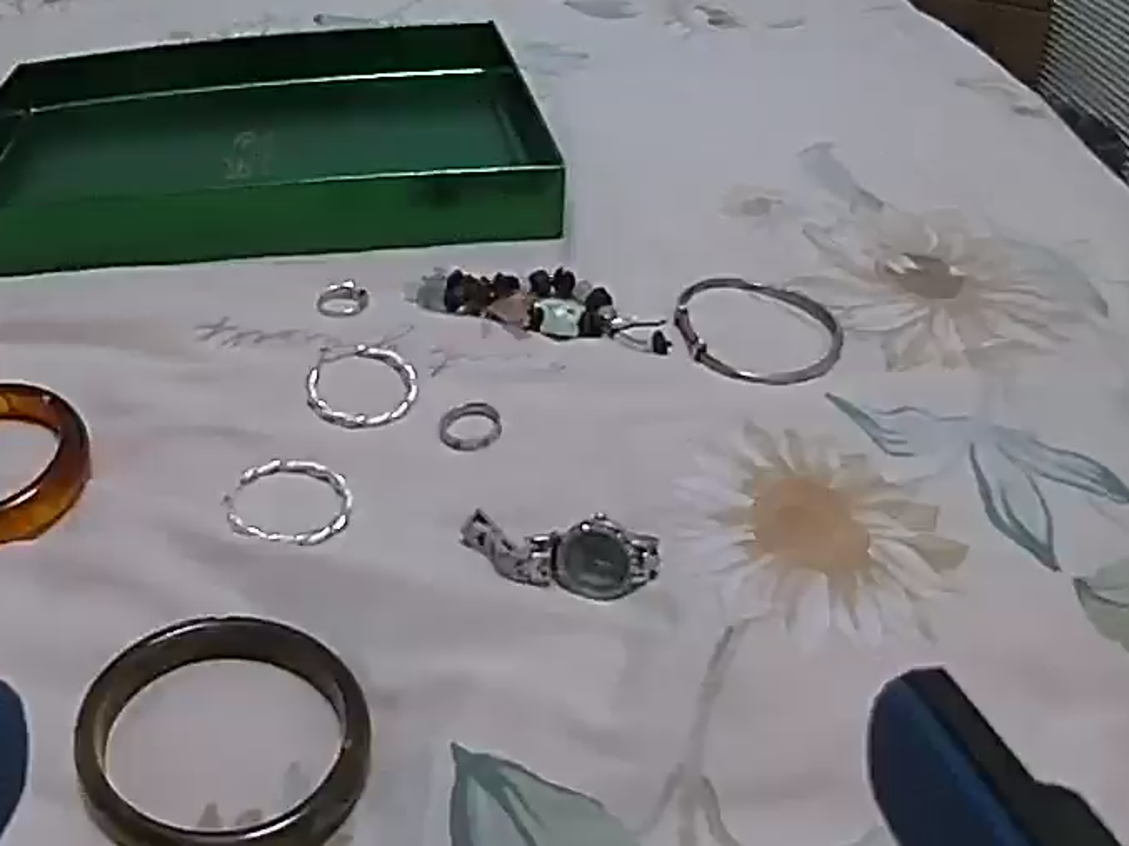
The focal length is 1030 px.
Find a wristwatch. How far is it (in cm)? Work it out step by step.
Location: (594, 558)
Edge pixels: (482, 554), (658, 559)
Apparent size = √((658 - 482)² + (559 - 554)²) = 176 px
True size ≈ 5.1 cm
Distance = focal length × true size / apparent size = 1030 × 5.1 / 176 = 29.8 cm
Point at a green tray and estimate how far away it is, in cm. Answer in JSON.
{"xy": [362, 135], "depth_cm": 54.0}
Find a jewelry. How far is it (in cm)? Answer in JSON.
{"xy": [289, 836], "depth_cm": 21.4}
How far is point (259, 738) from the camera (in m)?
0.243
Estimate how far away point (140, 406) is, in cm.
34.8
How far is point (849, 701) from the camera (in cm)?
24.3
